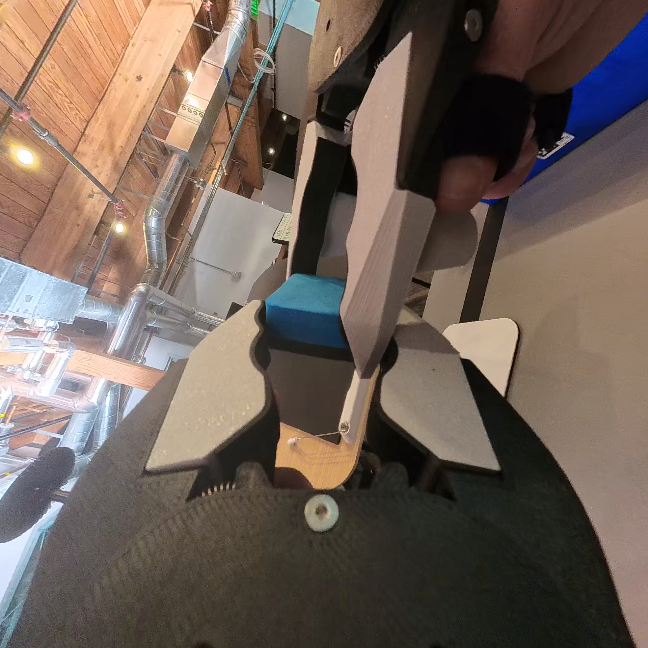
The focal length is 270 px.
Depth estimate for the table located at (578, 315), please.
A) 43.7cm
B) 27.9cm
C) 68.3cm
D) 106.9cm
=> B) 27.9cm
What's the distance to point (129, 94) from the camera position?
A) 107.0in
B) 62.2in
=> A) 107.0in
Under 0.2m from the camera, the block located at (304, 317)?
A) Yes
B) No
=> A) Yes
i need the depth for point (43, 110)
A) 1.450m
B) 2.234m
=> B) 2.234m
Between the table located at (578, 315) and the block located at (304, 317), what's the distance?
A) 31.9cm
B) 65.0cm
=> A) 31.9cm
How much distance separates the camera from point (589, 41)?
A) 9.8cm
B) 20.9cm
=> A) 9.8cm
